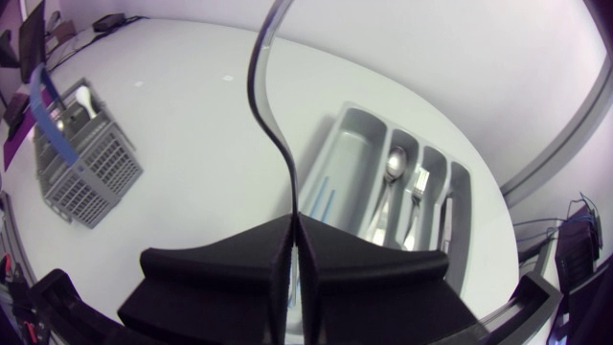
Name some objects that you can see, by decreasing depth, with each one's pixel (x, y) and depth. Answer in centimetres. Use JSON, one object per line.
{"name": "silver spoon", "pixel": [396, 164], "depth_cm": 34.2}
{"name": "gray cutlery tray", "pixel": [343, 188], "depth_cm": 32.8}

